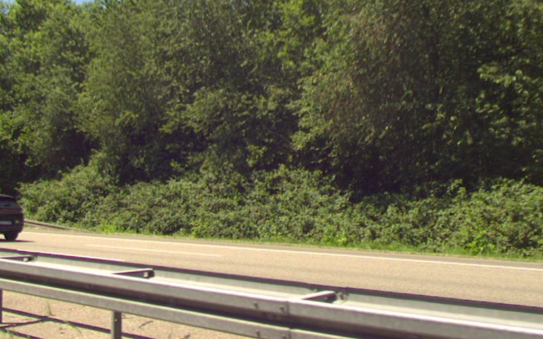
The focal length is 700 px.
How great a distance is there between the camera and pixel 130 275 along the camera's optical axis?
1313cm

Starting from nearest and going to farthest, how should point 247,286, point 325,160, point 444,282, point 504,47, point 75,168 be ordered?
point 247,286 < point 444,282 < point 504,47 < point 325,160 < point 75,168

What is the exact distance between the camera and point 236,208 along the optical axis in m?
35.2

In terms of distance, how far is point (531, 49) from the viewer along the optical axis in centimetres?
3019

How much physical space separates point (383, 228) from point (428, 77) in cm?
705

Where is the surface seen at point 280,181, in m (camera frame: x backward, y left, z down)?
(-36.01, -0.39, 0.61)

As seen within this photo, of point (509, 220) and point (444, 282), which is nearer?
point (444, 282)

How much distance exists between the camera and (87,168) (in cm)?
4715

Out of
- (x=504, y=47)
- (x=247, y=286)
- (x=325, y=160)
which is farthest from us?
(x=325, y=160)

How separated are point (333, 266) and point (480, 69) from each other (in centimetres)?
1658

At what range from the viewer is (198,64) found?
39476 millimetres

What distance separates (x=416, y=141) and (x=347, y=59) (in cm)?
474

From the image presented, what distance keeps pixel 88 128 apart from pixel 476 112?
28734 mm

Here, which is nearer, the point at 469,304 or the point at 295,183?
the point at 469,304

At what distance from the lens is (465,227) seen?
27.5m

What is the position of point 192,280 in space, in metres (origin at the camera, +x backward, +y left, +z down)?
(-12.41, 1.44, 1.94)

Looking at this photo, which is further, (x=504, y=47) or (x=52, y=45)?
(x=52, y=45)

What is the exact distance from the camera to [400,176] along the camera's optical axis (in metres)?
33.1

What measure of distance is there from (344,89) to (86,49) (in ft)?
87.7

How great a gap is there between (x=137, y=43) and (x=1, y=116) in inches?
566

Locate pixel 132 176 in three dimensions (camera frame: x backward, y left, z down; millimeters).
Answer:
(-42755, 8655, 399)

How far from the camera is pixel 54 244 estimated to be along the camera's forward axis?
877 inches

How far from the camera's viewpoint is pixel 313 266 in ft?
56.8
